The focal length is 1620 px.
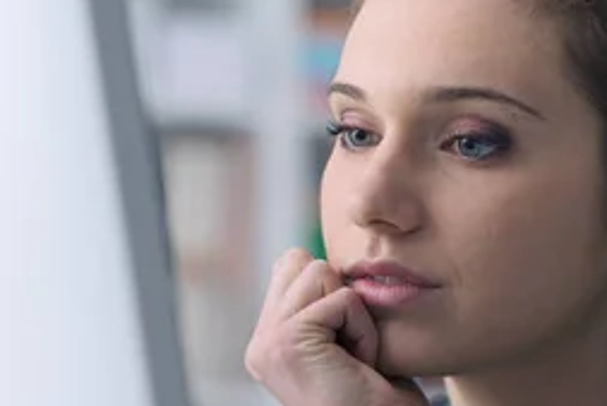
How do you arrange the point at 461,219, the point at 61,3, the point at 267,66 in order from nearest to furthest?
1. the point at 61,3
2. the point at 461,219
3. the point at 267,66

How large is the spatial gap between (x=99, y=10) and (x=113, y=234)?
0.07m

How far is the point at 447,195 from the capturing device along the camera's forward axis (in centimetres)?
101

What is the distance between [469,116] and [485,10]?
0.08 m

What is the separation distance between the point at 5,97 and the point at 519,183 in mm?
532

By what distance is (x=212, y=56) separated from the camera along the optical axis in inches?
104

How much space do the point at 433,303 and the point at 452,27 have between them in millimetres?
180

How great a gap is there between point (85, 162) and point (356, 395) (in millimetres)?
495

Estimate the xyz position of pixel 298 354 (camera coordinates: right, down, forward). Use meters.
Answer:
(0.00, 0.10, 1.02)

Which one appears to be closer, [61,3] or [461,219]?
[61,3]

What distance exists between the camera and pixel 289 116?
264cm

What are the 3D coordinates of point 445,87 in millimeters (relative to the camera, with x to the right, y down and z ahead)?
(89, -73, 1020)

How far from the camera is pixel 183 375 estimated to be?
54cm

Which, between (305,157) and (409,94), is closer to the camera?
(409,94)

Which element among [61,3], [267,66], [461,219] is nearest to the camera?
[61,3]

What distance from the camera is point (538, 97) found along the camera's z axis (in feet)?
3.43

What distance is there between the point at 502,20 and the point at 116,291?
58cm

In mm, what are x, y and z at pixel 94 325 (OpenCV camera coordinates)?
(-70, 41, 539)

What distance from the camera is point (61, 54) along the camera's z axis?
0.54 meters

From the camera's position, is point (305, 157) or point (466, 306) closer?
point (466, 306)

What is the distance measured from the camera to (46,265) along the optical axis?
55cm

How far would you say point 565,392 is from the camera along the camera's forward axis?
3.79 ft

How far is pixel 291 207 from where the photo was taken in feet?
8.68
